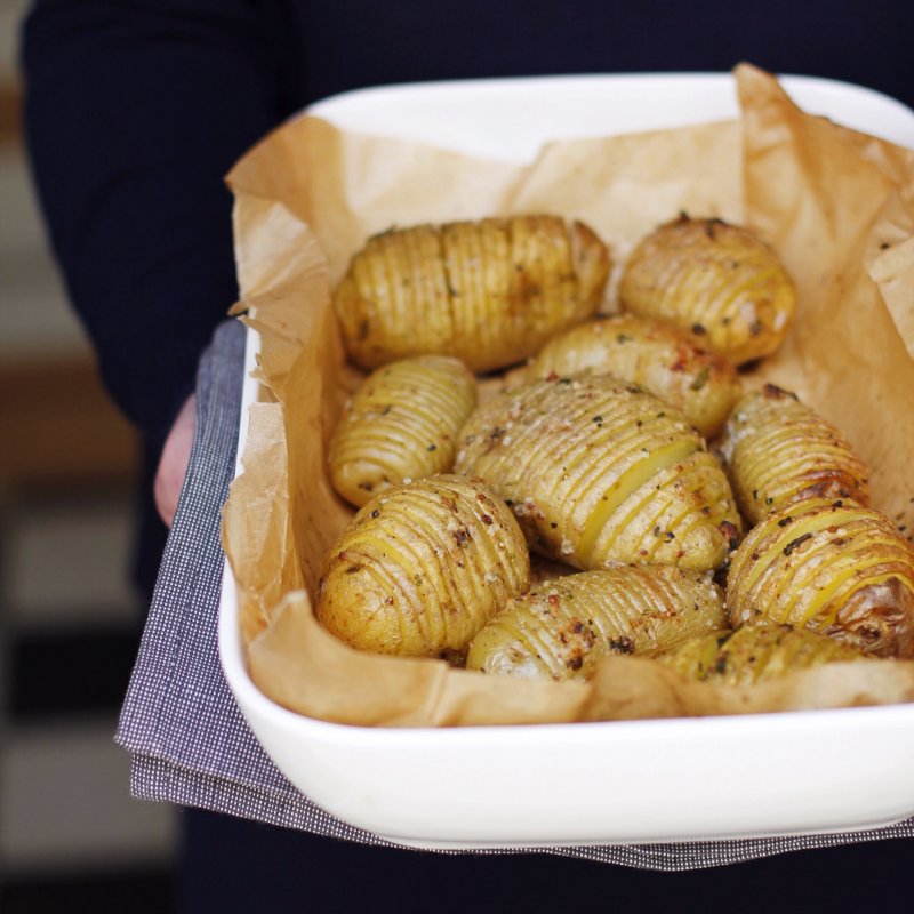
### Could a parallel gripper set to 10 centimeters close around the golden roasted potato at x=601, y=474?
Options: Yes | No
Yes

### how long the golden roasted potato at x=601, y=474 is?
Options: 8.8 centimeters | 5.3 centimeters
8.8 centimeters

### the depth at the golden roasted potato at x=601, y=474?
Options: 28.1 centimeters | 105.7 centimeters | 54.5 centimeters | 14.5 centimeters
54.5 centimeters

